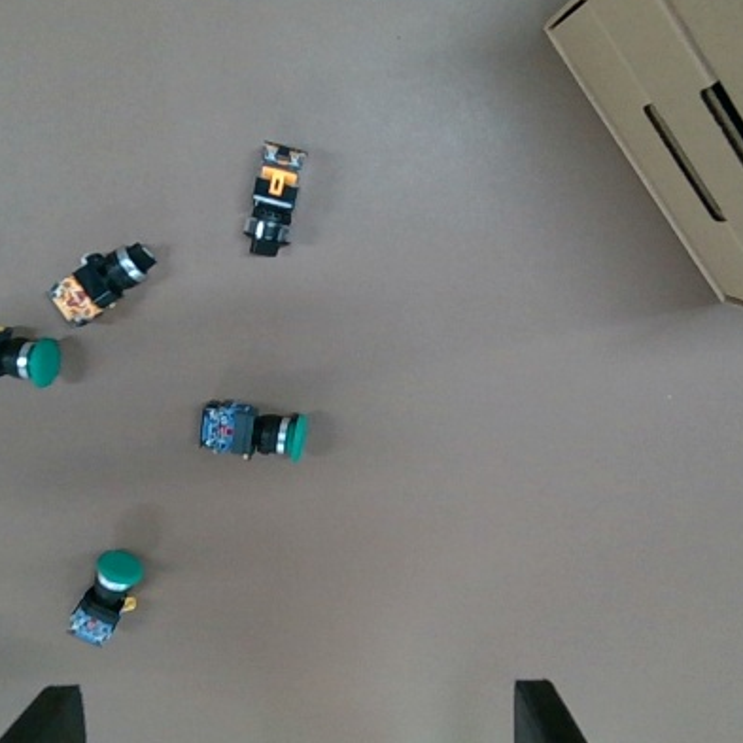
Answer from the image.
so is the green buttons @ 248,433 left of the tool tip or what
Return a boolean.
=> true
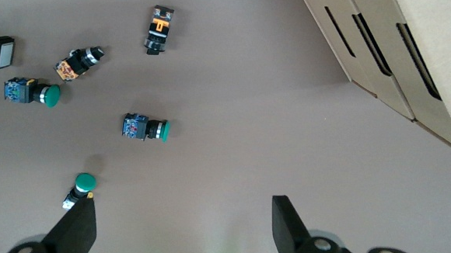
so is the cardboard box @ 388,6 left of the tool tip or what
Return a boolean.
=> false
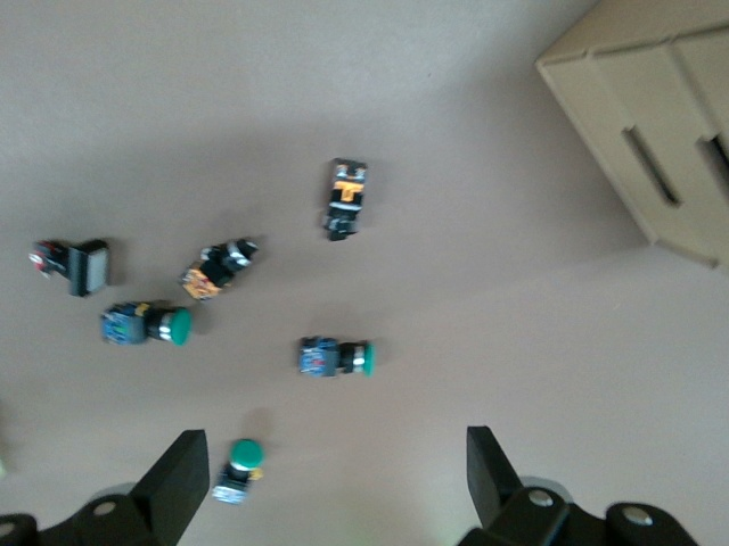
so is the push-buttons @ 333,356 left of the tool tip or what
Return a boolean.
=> true
